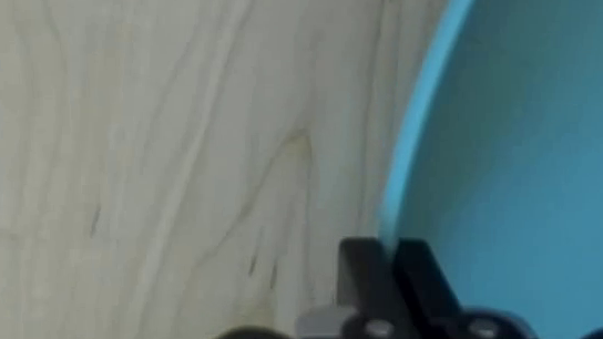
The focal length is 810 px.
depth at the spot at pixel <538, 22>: 18 cm
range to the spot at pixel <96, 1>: 20 cm
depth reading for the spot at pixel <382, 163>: 24 cm
